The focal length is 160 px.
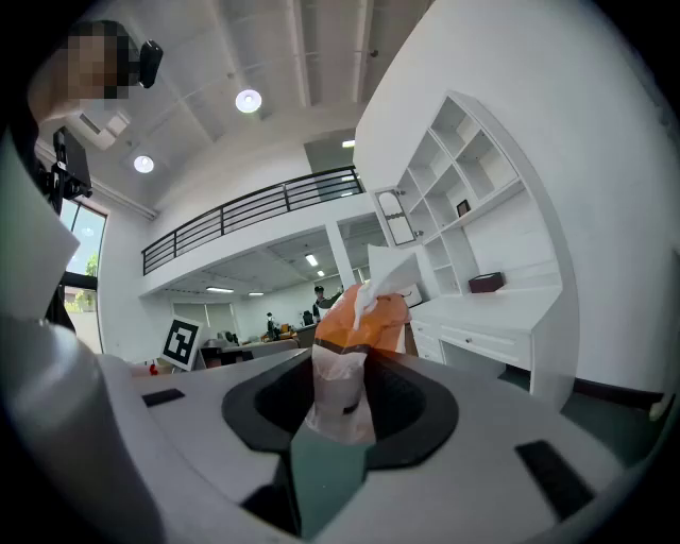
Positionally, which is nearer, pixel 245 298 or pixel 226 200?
pixel 226 200

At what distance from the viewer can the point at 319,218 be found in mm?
2839

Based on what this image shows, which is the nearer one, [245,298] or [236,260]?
[236,260]

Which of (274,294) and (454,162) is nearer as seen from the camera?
(454,162)

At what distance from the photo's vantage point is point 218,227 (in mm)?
2809

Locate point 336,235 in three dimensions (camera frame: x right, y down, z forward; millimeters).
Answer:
(-103, -628, 2811)

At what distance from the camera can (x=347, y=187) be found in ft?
10.45

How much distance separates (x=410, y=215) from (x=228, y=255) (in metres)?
3.14

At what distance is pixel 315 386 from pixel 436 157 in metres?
1.63

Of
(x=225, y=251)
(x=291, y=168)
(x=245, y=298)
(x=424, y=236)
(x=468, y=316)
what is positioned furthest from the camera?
(x=245, y=298)

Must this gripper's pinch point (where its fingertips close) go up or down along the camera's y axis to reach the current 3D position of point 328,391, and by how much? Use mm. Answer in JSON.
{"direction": "down", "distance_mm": 32}

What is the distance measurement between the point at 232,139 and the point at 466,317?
4.84 metres

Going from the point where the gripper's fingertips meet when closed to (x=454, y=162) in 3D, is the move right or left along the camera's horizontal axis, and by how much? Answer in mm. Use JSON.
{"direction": "right", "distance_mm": 679}

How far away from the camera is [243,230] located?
2780 millimetres

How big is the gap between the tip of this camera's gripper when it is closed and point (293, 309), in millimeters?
6459

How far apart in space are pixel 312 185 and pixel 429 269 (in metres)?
2.83

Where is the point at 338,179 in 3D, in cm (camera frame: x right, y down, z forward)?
(-8.0, -199.6, 321.2)

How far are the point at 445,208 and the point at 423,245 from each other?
0.38 m

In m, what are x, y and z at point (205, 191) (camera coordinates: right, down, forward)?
(-3.330, -1.924, 2.970)

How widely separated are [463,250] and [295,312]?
19.750ft

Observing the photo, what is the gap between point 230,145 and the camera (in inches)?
105.54

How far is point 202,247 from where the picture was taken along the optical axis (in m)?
2.70

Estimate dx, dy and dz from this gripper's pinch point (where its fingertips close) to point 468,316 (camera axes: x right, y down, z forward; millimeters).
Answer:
(624, 171, 545)

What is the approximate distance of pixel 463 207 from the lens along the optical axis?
1002 millimetres

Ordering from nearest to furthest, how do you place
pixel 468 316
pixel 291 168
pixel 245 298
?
pixel 468 316 < pixel 291 168 < pixel 245 298

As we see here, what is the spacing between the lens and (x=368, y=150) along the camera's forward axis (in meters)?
2.18

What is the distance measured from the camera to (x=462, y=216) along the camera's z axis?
833 millimetres
